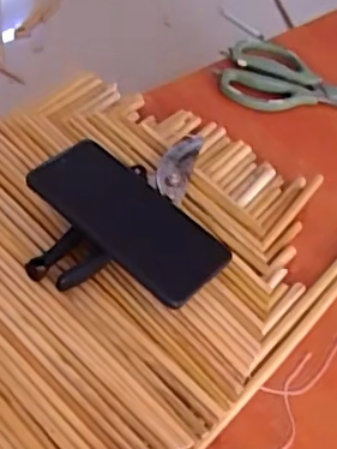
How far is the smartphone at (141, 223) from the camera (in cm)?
53.2
